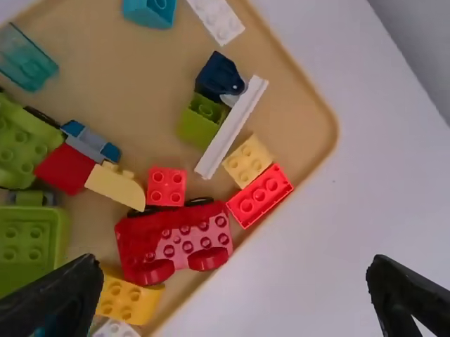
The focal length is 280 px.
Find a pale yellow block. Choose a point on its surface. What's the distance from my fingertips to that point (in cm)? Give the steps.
Where the fingertips would meet: pixel (232, 270), depth ~ 9.5 cm
Pale yellow block: pixel (248, 161), depth ~ 25.2 cm
Ahead = object depth - fingertip depth = 25.2 - 9.5 = 15.7 cm
Right of the fingertips ~ 1.5 cm
Down from the fingertips ~ -4.4 cm
Straight-line distance = sqrt(ahead**2 + right**2 + down**2) = sqrt(15.7**2 + 1.5**2 + (-4.4)**2) = 16.4 cm
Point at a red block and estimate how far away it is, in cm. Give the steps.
Pixel: (259, 195)
Edges: (234, 217), (285, 175)
Size in the image = sqrt((285 - 234)**2 + (217 - 175)**2) = 66 px
Real size ~ 6.5 cm
Depth = focal length * real size / size in the image = 280 * 6.5 / 66 = 27.6 cm
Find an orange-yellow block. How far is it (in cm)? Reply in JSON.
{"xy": [127, 299], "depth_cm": 22.7}
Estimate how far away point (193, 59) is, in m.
0.26
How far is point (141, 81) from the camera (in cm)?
24.8
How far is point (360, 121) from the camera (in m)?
0.31
